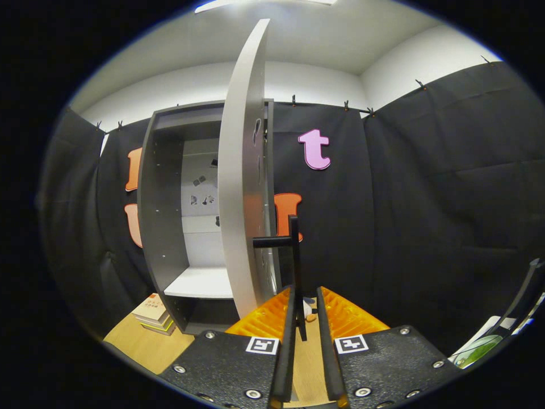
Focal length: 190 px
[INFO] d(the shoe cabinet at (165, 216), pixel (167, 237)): 7.6 cm
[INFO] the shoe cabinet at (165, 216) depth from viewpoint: 52.9 cm
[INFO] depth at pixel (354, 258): 95.8 cm
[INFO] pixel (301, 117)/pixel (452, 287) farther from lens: pixel (301, 117)
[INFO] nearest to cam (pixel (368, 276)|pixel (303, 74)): pixel (368, 276)
